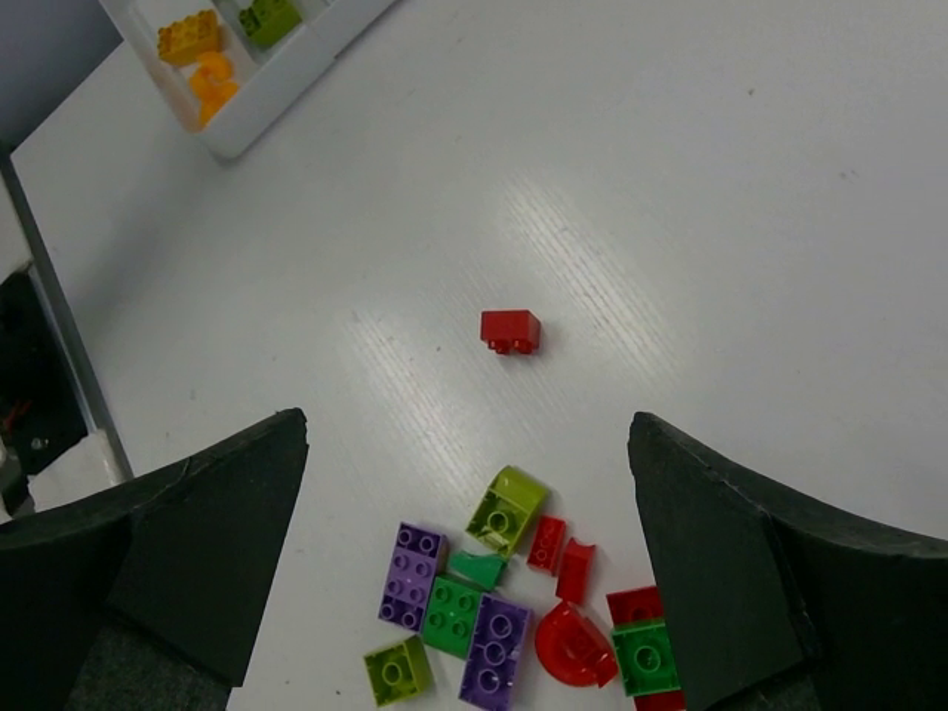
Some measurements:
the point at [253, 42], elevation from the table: 1.9 centimetres
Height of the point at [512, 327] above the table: 3.1 centimetres
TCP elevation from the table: 23.4 centimetres
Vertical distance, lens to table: 37.5 centimetres
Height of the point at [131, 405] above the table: 0.0 centimetres
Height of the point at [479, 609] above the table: 2.3 centimetres
